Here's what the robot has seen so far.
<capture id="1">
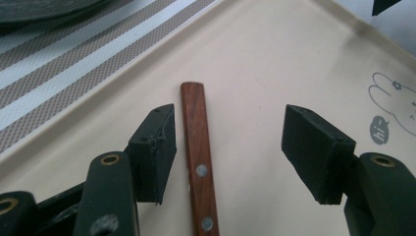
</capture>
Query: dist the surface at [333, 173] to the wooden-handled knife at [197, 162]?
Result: 7.6 centimetres.
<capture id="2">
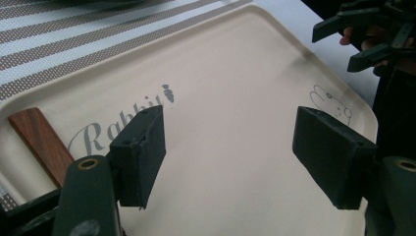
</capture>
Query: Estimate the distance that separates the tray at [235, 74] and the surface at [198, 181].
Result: 13.8 centimetres.
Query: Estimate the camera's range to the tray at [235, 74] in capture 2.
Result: 25.2 centimetres.
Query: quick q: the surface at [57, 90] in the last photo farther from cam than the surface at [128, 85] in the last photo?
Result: No.
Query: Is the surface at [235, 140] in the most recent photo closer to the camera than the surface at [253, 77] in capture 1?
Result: No.
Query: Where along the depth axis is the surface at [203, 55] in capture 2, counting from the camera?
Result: 24.4 centimetres.
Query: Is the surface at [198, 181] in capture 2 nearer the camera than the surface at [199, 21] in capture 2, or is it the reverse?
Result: The surface at [198, 181] in capture 2.
